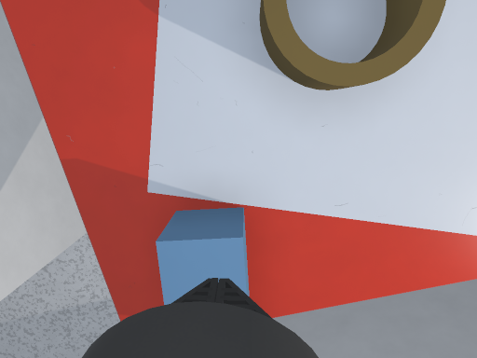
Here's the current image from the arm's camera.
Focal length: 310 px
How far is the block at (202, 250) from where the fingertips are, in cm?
About 3.8 centimetres
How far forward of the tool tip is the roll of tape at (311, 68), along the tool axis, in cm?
About 4.7 centimetres
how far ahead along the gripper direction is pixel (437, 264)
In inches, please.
About 3.6 inches
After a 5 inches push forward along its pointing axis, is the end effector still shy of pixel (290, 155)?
No
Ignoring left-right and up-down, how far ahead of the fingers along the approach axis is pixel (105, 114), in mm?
About 98 millimetres
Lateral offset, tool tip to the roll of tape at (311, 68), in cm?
5.3 centimetres to the right
